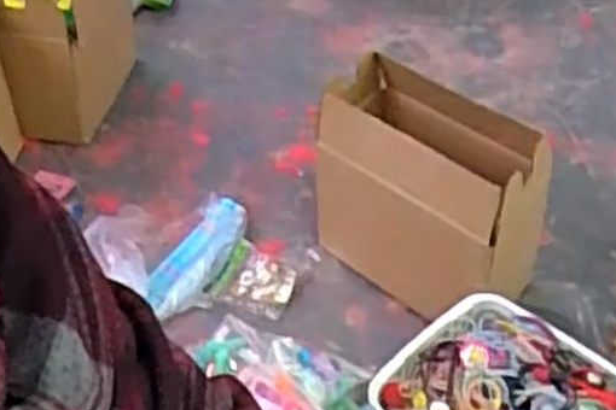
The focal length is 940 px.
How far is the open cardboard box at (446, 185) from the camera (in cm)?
100.0
